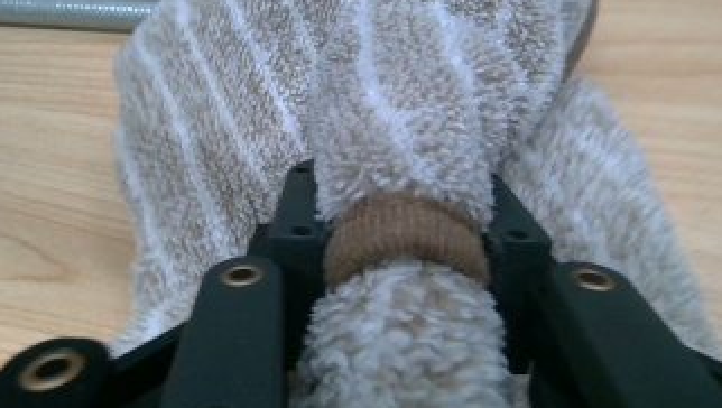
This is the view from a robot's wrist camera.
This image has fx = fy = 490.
(1) Kindly provide the distance between the sock at [402, 59] and the spot at pixel [368, 395].
Solution: Somewhere around 6.1cm.
(2) So how far away from us is the spot at pixel [362, 359] in this picture?
Solution: Its depth is about 6.4cm.
(3) I want to know how far the spot at pixel [339, 102] is from the spot at pixel [406, 252].
Solution: I'd say 3.6cm.
(4) Distance of the sock at [402, 59] from the lens?
Solution: About 9.4cm.
(5) Which is more close to camera, the spot at pixel [613, 23] or the spot at pixel [422, 30]?
Solution: The spot at pixel [422, 30], by the look of it.
(6) Looking at this photo, what's the depth of the spot at pixel [406, 252]?
Solution: Estimated at 7.3cm.
